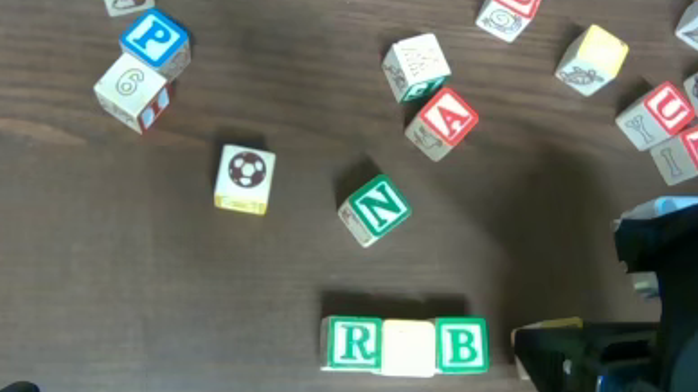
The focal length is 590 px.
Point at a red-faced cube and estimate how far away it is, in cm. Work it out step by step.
Location: (447, 119)
Opposite edges: (418, 146), (463, 102)
Size in pixels = sqrt((463 - 418)**2 + (146 - 102)**2) = 63 px
True size ~ 3.8 cm
Distance = focal length * true size / size in pixels = 590 * 3.8 / 63 = 35.6 cm
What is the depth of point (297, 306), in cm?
34.6
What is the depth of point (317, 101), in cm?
37.9
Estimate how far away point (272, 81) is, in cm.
37.8
